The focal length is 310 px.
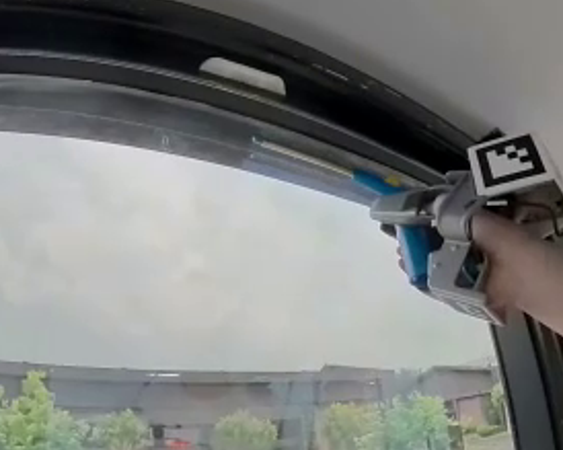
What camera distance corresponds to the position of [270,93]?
0.303 metres

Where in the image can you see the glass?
(136,274)

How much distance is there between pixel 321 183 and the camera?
0.400 m

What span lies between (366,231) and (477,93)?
313 millimetres

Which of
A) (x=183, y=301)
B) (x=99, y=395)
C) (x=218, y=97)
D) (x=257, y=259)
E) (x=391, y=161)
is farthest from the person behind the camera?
(x=391, y=161)

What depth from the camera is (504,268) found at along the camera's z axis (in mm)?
217

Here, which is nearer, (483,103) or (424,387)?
(424,387)

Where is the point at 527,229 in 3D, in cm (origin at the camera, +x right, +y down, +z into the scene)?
(20.3, -0.9, 21.9)

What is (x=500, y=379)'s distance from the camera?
334 millimetres

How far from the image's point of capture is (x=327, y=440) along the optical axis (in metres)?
0.239

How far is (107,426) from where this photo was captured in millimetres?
193

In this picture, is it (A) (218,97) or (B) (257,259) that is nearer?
(B) (257,259)

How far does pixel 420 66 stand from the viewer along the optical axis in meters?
0.434

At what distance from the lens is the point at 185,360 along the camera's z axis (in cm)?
24.0

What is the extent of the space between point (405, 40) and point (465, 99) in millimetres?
151

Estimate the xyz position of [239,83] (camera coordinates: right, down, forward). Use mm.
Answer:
(-39, -130, 292)

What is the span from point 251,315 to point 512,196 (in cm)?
25.1

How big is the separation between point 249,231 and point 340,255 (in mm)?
108
